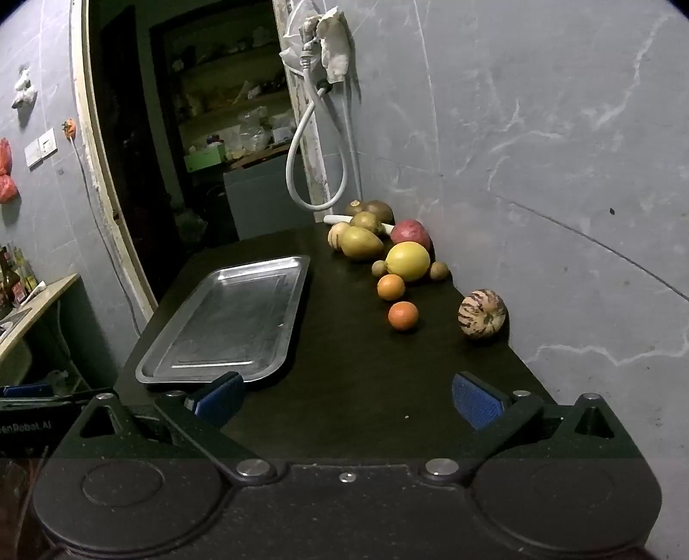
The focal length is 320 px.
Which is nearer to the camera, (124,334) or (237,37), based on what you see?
(124,334)

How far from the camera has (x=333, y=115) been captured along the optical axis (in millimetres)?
872

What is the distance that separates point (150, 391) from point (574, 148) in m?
0.483

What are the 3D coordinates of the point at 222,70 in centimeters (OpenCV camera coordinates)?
(-86.8, -155.8, 169.9)

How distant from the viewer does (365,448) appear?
0.785 feet

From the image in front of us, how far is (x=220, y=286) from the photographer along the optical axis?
54.7 centimetres

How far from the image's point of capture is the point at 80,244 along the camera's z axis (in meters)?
0.872

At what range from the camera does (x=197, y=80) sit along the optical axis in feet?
5.543

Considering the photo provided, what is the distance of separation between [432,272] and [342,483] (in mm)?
409

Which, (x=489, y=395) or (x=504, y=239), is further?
(x=504, y=239)

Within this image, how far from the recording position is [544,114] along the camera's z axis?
178 millimetres

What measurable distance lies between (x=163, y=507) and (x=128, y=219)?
1.268 metres

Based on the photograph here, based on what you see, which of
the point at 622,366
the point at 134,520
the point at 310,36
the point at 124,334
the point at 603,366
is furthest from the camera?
the point at 124,334

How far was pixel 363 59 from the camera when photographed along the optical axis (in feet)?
1.787

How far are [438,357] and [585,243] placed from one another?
185 mm

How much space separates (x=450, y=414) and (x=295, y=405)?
0.143 m

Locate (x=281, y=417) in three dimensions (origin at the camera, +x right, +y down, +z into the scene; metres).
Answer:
(-0.062, 0.112, 0.280)

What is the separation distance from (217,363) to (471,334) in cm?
29.2

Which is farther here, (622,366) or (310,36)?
(310,36)

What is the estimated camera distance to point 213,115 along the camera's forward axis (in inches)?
72.40

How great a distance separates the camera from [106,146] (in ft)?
2.686

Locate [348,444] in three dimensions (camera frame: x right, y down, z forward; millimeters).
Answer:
(0, 122, 245)

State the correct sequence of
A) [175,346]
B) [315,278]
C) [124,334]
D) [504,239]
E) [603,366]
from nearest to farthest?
[603,366] < [504,239] < [175,346] < [315,278] < [124,334]
